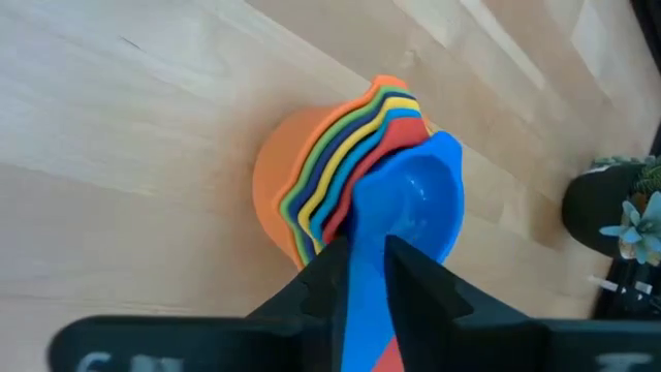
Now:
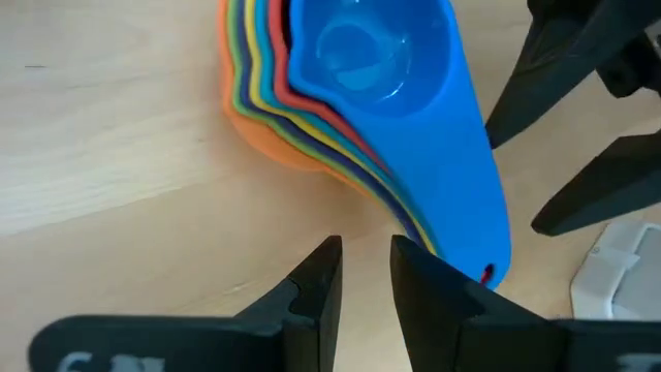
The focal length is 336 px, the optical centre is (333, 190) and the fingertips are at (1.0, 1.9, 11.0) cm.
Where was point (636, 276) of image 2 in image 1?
out of view
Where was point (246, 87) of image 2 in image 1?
[300, 205]
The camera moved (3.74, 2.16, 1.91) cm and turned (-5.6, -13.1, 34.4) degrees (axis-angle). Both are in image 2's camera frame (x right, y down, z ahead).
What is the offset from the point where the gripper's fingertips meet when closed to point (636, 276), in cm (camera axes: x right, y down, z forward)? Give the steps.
Match in image 1: out of view, so can't triangulate
Estimated depth: about 21.8 cm
Right of the camera: about 20.0 cm
Down from the camera: about 5.7 cm
Offset = (right, down, depth) - fingertips = (20.0, 5.7, 21.8) - (1.0, 1.9, 11.0) = (19.0, 3.8, 10.8) cm
Between the fingers? no
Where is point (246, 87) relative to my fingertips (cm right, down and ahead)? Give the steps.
Match in image 1: (300, 205)
Lens distortion: small
Corrected for the turn = (300, 205) rotated by (5.6, 13.1, -34.4) degrees = (377, 167)
Disparity in x = 377 - 246 = 131 px
Pixels from centre = 377 - 333 = 44 px
Depth = (focal length * move right - pixels from centre * move ahead) / disparity = (336 * 3.74 - 44 * 1.91) / 131 = (1256.64 - 84.04) / 131 = 1172.6 / 131 = 9.0 cm
Right of the camera = (x - centre x) * depth / focal length = (246 - 333) * 9.0 / 336 = -2.3 cm
Down from the camera = (y - centre y) * depth / focal length = (87 - 190) * 9.0 / 336 = -2.8 cm
Offset = (right, down, depth) - fingertips = (-2.3, -2.8, 9.0) - (1.0, 1.9, 11.0) = (-3.3, -4.7, -2.0) cm
Between the fingers? no
